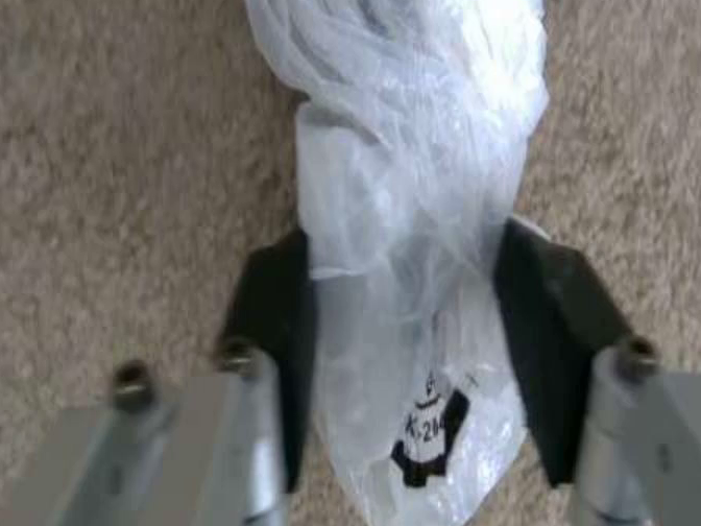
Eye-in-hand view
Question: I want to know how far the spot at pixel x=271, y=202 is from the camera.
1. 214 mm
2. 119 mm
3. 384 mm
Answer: 2

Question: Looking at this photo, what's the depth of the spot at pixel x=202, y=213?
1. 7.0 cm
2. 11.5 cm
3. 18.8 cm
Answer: 2

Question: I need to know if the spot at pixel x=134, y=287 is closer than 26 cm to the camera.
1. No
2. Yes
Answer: 2

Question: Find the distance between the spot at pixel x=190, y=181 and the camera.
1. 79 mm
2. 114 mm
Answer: 2

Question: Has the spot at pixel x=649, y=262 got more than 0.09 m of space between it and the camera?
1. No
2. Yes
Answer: 2

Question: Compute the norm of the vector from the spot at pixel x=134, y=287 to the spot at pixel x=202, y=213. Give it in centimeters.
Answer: 1.9 cm

